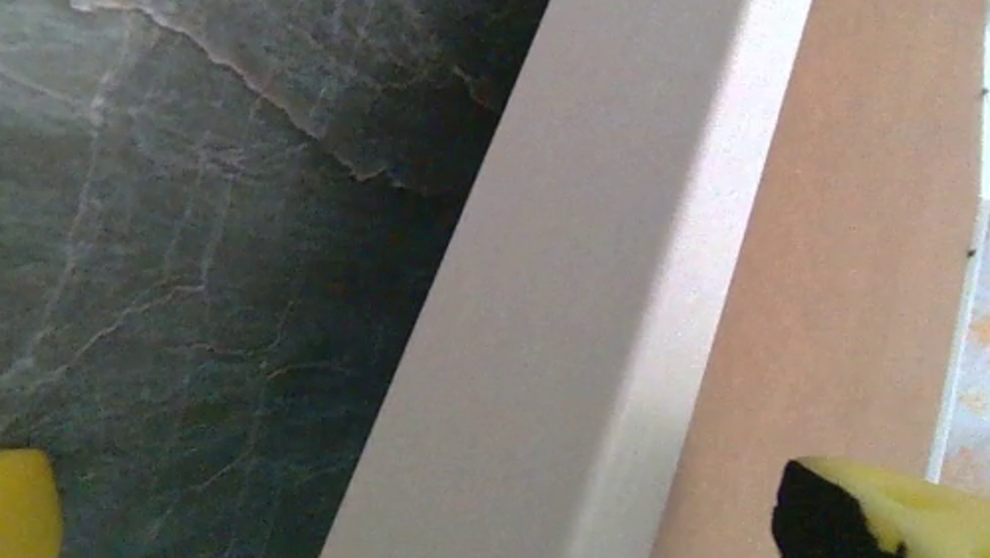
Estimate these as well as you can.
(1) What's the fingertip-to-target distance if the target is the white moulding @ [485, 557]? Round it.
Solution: 2 cm
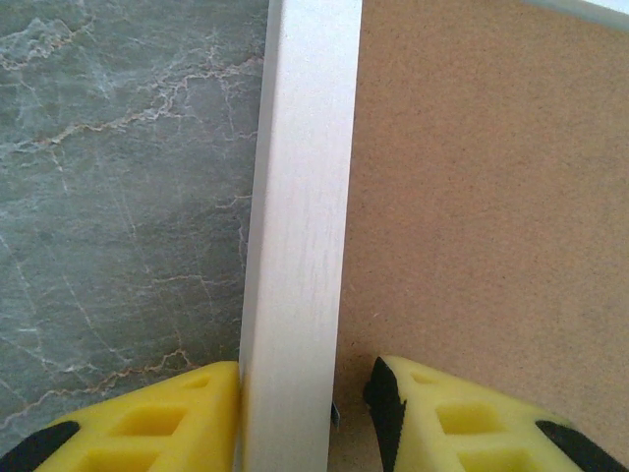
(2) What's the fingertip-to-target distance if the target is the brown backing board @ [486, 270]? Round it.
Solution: 6 cm
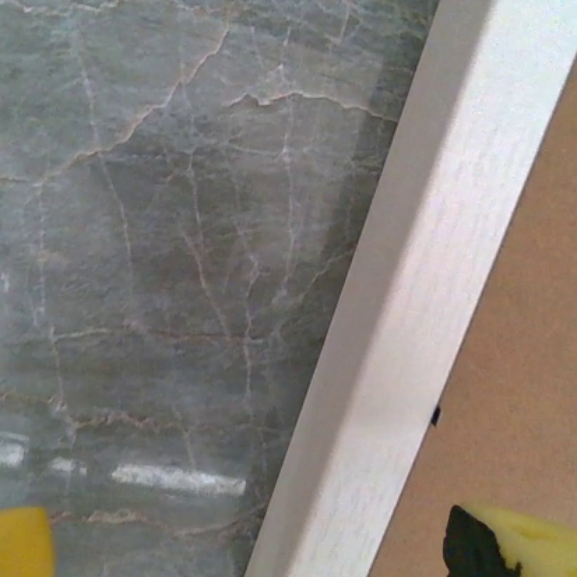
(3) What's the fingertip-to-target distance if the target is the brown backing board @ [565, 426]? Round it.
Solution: 10 cm
